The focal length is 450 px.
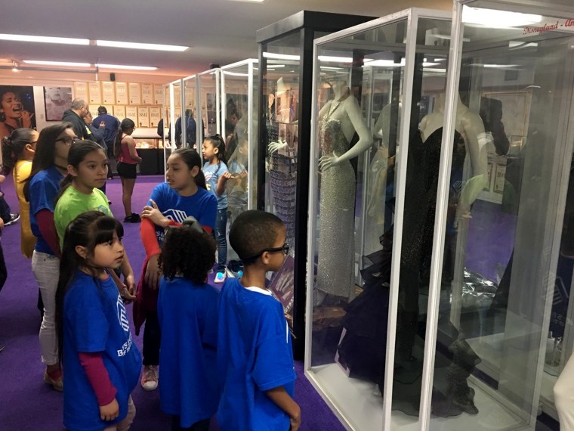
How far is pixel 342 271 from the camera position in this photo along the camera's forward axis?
2.71 metres

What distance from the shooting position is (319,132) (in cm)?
255

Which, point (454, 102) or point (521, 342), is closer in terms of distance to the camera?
point (454, 102)

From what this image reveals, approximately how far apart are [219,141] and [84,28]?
2.94 meters

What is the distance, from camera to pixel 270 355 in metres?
1.32

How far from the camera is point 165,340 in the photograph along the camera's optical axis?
182cm

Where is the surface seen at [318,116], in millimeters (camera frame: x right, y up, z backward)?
(175, 549, -2506)

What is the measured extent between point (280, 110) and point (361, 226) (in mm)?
916

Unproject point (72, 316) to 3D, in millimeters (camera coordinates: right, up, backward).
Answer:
(-777, -365, -1626)

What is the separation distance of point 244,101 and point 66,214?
217 centimetres

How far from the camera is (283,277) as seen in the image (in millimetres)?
3094

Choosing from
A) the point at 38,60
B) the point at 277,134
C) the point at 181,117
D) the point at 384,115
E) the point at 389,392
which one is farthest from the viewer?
the point at 38,60

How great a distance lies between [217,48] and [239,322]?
671 cm

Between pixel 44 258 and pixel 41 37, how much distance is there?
536cm

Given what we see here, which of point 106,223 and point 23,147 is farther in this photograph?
point 23,147

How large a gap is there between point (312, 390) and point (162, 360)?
1.08 metres

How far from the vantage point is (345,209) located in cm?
265

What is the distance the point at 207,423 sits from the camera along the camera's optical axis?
1902 millimetres

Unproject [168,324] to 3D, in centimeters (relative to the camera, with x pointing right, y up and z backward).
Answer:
(-47, -43, -180)

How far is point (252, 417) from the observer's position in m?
1.37

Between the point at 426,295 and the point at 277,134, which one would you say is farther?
the point at 277,134

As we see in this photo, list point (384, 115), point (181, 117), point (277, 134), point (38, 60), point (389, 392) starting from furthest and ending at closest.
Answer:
point (38, 60) > point (181, 117) > point (277, 134) > point (384, 115) > point (389, 392)

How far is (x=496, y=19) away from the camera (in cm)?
157
